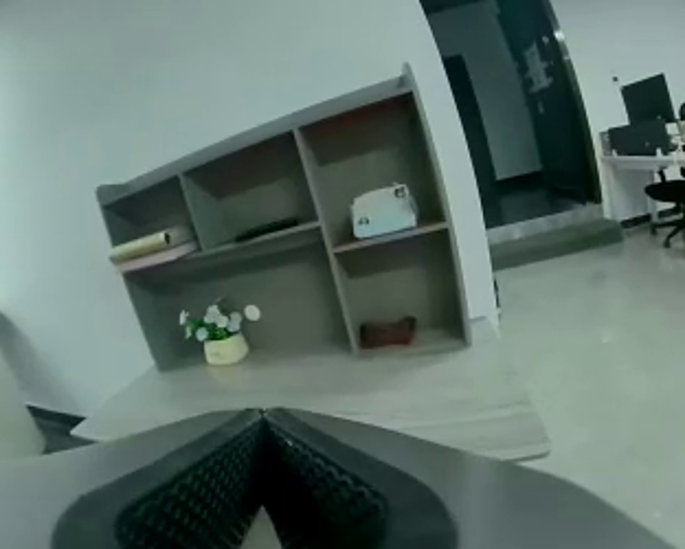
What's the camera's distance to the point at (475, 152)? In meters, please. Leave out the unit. 3.516
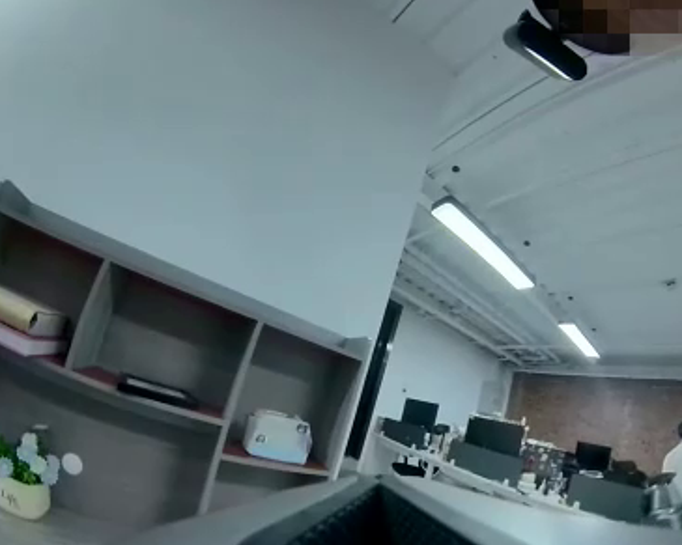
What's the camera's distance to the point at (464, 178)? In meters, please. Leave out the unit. 1.948
